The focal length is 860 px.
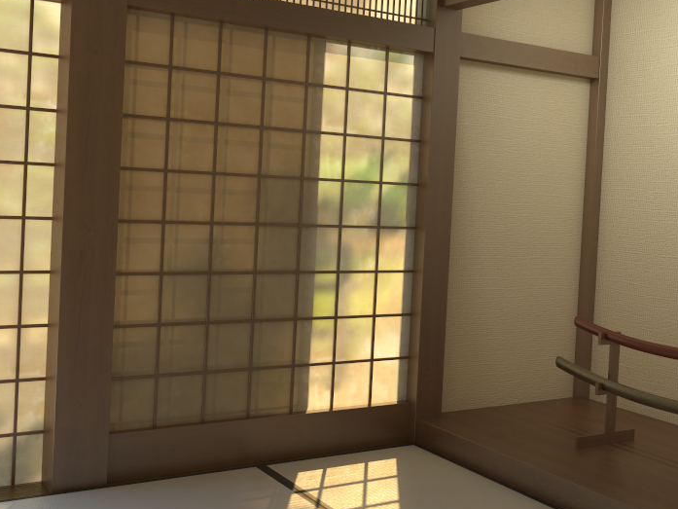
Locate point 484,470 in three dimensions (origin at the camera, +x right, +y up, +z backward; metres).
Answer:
(0.75, -1.11, -4.54)

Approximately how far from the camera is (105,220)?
3.91m

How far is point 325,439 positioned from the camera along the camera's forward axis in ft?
15.5

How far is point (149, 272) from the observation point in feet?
13.6

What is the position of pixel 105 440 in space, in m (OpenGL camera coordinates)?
(-1.08, -0.86, -4.01)

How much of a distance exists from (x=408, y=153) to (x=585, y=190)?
1.45 meters

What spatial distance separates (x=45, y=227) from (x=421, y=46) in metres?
2.26

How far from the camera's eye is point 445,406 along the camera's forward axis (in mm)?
5201

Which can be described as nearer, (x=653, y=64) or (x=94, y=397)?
(x=94, y=397)

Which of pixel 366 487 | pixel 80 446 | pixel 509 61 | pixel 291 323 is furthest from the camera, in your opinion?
pixel 509 61

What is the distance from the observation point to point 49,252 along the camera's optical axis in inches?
157

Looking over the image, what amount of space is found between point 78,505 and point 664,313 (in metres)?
3.52

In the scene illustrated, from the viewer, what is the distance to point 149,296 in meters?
4.16

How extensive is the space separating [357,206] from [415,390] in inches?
43.9

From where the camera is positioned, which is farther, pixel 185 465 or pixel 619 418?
pixel 619 418

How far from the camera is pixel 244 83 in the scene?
433 cm

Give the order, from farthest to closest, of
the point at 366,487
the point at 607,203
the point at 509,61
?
the point at 607,203, the point at 509,61, the point at 366,487

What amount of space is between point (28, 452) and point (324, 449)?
5.05ft

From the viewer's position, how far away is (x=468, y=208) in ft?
17.0

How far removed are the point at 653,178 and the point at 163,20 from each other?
122 inches

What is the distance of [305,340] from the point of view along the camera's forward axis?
466 cm

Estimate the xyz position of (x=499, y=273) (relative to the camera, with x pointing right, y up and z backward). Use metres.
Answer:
(0.99, -0.12, -5.35)

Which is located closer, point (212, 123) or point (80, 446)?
point (80, 446)
